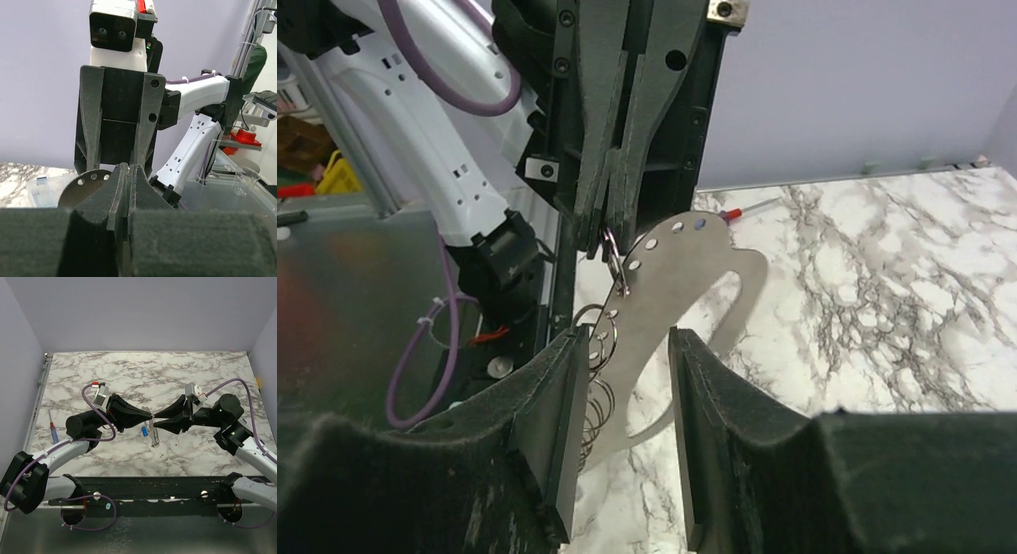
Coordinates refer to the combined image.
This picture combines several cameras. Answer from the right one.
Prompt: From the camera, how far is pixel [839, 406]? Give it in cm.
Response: 46.5 centimetres

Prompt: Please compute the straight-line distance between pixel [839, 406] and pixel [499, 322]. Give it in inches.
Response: 15.7 inches

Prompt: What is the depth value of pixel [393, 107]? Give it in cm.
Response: 38.3 centimetres

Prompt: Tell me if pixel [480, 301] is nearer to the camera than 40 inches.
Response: yep

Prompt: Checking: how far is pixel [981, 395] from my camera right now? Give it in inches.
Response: 18.2 inches

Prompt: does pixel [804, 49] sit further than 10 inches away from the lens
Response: yep

